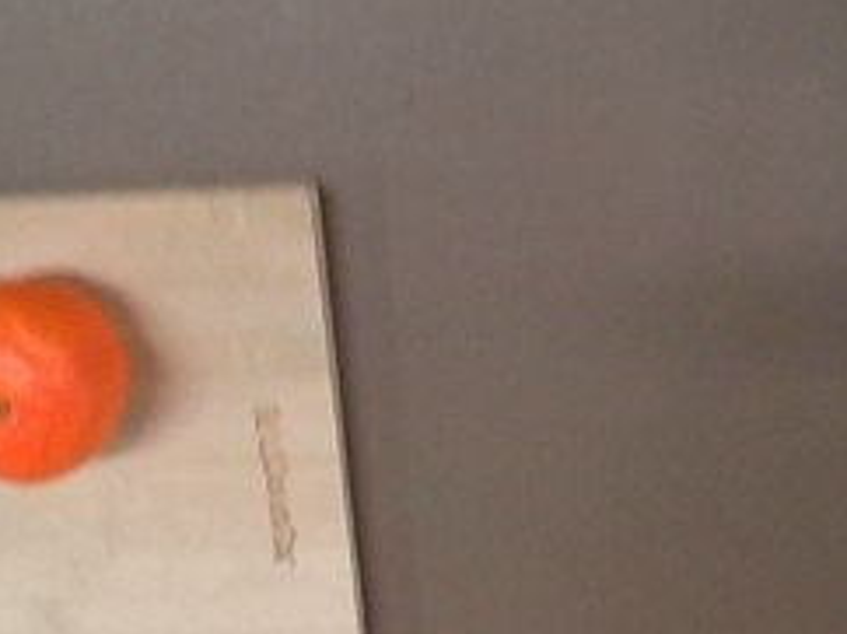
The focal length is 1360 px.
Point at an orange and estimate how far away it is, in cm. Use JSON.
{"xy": [22, 369], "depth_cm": 46.5}
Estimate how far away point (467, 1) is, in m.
0.481
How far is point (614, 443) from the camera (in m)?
0.542
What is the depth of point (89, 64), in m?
0.495
